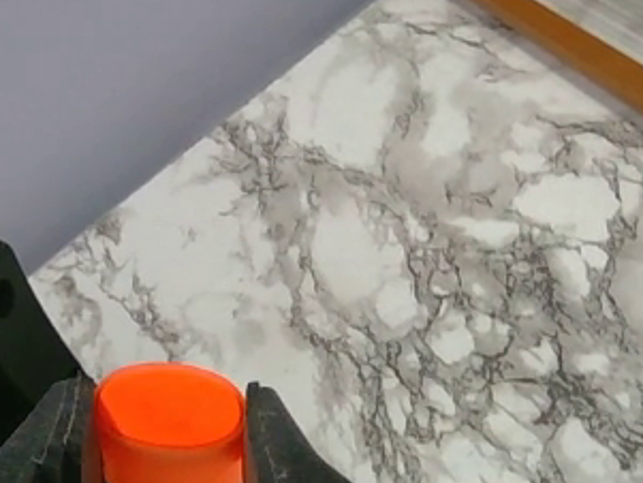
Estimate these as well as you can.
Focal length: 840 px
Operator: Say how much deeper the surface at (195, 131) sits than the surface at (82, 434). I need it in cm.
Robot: The offset in depth of the surface at (195, 131) relative to the surface at (82, 434) is 58.0 cm.
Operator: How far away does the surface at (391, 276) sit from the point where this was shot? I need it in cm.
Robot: The distance from the camera to the surface at (391, 276) is 48.4 cm.
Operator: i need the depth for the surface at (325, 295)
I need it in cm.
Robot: The z-distance from the camera to the surface at (325, 295) is 49.8 cm.
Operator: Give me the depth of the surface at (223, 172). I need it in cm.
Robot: The surface at (223, 172) lies at roughly 61.0 cm from the camera.
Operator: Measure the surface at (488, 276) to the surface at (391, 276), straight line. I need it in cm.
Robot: Measured point to point, the surface at (488, 276) and the surface at (391, 276) are 5.5 cm apart.
